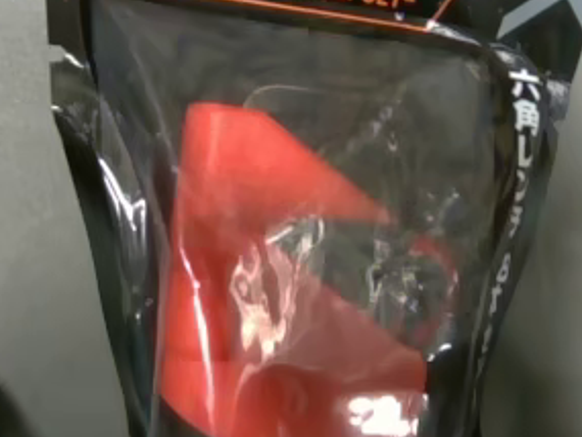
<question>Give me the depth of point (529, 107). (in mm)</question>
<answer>99 mm</answer>
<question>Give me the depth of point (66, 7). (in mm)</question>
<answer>91 mm</answer>
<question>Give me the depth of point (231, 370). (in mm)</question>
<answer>88 mm</answer>
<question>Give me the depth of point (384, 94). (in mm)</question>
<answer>93 mm</answer>
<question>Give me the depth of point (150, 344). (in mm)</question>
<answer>91 mm</answer>
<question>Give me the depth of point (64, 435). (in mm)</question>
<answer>105 mm</answer>
